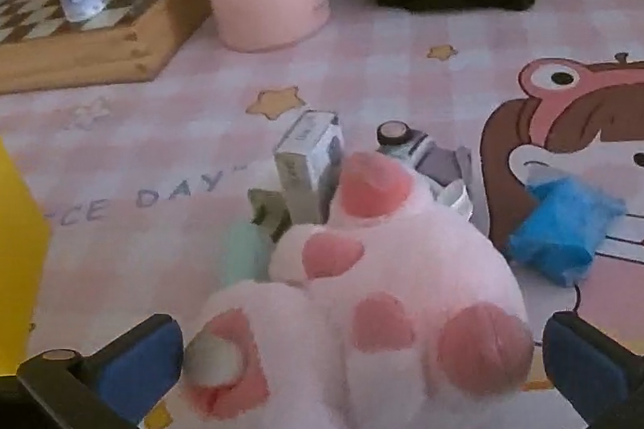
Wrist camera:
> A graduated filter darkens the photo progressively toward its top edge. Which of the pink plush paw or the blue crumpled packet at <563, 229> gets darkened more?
the blue crumpled packet
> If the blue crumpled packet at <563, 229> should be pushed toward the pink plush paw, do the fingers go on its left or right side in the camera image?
right
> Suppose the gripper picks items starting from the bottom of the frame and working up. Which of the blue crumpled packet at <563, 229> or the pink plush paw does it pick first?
the pink plush paw
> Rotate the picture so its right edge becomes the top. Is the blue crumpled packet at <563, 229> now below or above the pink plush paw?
above
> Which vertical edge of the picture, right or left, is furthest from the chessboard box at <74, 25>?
right
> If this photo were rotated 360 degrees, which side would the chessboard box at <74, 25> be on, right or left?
left
